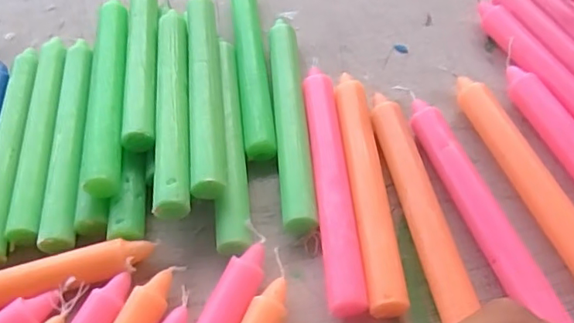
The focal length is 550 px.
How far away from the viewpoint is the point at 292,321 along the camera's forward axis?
0.278 meters

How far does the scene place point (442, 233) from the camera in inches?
11.03

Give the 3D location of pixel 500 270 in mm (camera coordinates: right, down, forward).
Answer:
(105, 53, 271)

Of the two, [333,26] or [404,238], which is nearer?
[404,238]

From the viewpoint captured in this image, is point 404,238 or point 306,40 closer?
point 404,238

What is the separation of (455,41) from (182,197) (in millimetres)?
223

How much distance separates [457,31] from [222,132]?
18.9 centimetres

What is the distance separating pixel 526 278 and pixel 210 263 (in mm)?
162

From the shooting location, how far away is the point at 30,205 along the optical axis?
31.5 cm

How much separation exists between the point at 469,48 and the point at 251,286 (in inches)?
8.89

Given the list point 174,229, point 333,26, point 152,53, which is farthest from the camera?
point 333,26

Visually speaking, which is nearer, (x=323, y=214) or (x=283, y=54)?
(x=323, y=214)

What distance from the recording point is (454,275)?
267mm

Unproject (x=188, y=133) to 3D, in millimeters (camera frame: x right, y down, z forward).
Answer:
(-57, -16, 318)

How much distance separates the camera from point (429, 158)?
31.6cm

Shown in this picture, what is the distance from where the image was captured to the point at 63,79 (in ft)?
1.230

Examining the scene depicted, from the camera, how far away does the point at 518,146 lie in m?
0.309

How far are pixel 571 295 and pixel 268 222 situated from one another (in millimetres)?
158

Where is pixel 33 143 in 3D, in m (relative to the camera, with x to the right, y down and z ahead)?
(-0.158, -0.011, 0.345)

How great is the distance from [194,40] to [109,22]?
0.220 feet

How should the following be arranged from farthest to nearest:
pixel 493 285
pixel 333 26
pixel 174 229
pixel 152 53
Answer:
pixel 333 26 → pixel 152 53 → pixel 174 229 → pixel 493 285

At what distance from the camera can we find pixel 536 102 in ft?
1.080

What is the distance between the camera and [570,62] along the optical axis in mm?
341
